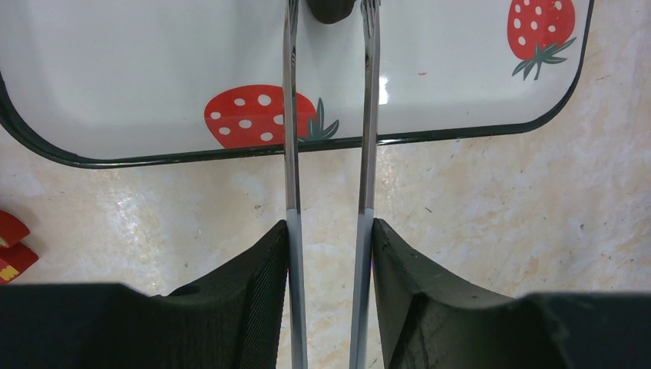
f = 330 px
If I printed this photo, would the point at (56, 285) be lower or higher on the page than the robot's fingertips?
Lower
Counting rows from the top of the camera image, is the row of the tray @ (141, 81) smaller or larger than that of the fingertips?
Smaller
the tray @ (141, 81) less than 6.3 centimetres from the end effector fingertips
No
